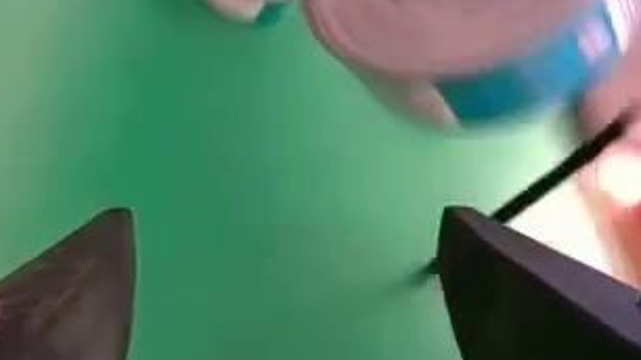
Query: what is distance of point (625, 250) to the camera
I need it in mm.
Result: 351
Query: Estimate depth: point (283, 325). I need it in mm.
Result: 404
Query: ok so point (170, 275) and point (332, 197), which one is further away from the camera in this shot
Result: point (332, 197)
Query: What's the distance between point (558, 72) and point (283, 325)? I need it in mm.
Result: 276
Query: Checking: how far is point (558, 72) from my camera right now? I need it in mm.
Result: 162
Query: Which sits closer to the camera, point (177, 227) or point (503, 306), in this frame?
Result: point (503, 306)
